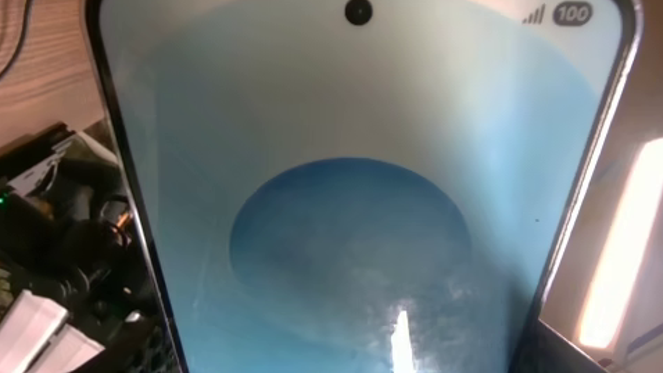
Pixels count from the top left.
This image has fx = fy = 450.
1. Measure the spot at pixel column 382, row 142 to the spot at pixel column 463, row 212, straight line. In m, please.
0.018 m
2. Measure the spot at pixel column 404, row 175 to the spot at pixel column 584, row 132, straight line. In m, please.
0.027 m
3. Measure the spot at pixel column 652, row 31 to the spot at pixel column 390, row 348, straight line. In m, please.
0.919 m
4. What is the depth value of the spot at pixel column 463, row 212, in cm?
7.1 cm
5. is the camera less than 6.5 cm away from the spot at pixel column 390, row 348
no
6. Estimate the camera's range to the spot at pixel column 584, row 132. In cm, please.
6.4 cm
